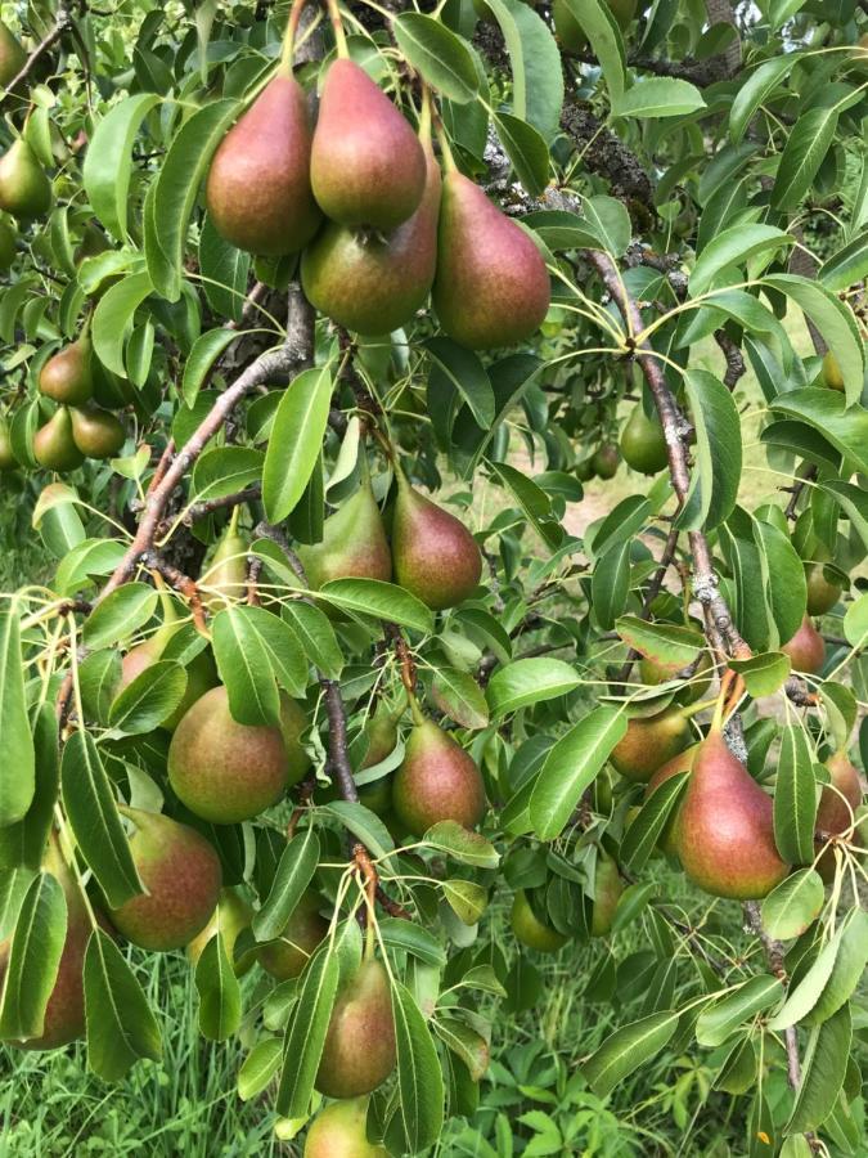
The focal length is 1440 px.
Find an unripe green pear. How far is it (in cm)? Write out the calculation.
Position in the image: (169, 883)
Edge pixels: (165, 951), (172, 820)
Span in pixels = √((172 - 165)² + (951 - 820)²) = 131 px
Physical span ≈ 6.0 cm
Distance from the camera = focal length × physical span / span in pixels = 1440 × 6.0 / 131 = 66.0 cm
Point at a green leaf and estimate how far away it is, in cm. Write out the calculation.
Position in the image: (97, 820)
Edge pixels: (72, 734), (122, 903)
Span in pixels = √((122 - 72)² + (903 - 734)²) = 176 px
Physical span ≈ 7.4 cm
Distance from the camera = focal length × physical span / span in pixels = 1440 × 7.4 / 176 = 60.5 cm
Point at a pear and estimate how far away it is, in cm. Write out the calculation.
Position in the image: (376, 268)
Edge pixels: (323, 313), (439, 206)
Span in pixels = √((439 - 323)² + (313 - 206)²) = 158 px
Physical span ≈ 7.1 cm
Distance from the camera = focal length × physical span / span in pixels = 1440 × 7.1 / 158 = 64.7 cm
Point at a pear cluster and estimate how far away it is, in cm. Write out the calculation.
Position in the image: (373, 214)
Edge pixels: (234, 126), (538, 322)
Span in pixels = √((538 - 234)² + (322 - 126)²) = 362 px
Physical span ≈ 16.1 cm
Distance from the camera = focal length × physical span / span in pixels = 1440 × 16.1 / 362 = 64.0 cm
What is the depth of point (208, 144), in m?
0.666
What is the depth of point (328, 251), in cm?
65.5
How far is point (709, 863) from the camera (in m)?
0.713
